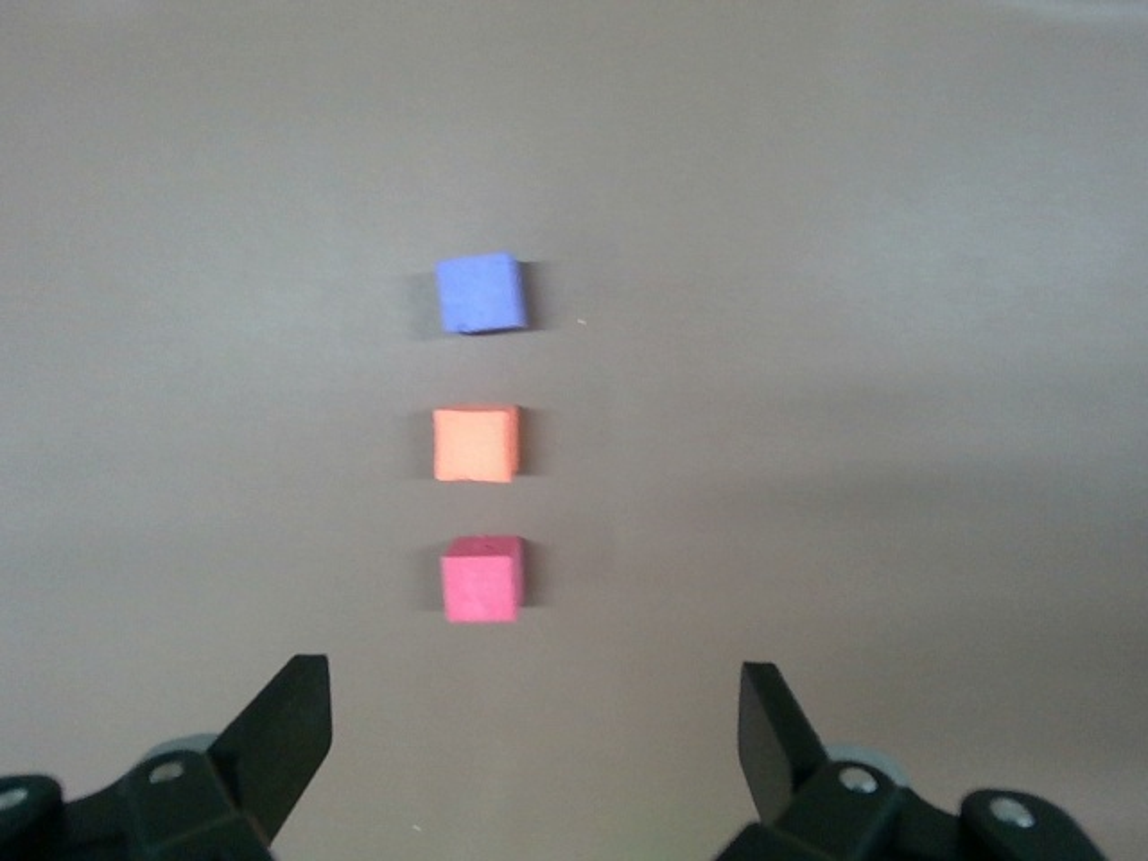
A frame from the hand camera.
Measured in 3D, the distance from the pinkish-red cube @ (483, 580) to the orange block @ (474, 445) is 12 cm.
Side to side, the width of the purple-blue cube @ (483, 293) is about 7 cm.
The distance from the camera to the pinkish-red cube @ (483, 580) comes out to 60 cm.
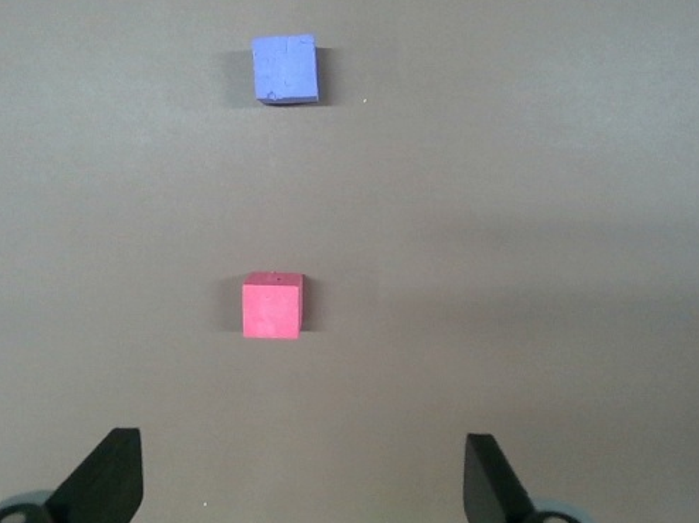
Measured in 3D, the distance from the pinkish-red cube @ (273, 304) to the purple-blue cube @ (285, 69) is 24 cm.
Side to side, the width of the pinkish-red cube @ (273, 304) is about 7 cm.
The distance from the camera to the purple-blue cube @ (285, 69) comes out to 54 cm.
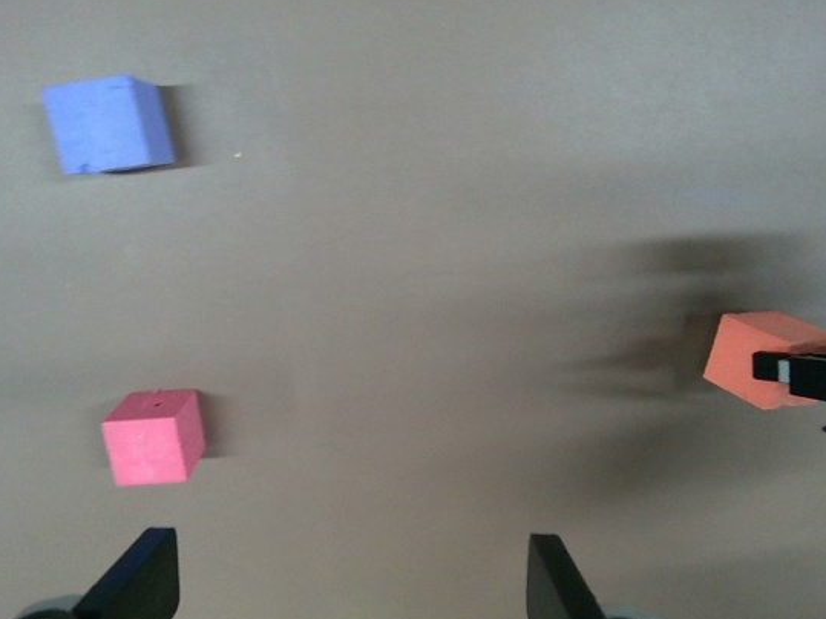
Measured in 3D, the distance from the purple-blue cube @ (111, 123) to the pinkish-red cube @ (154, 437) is 24 cm.
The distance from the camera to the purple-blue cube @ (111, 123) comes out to 41 cm.
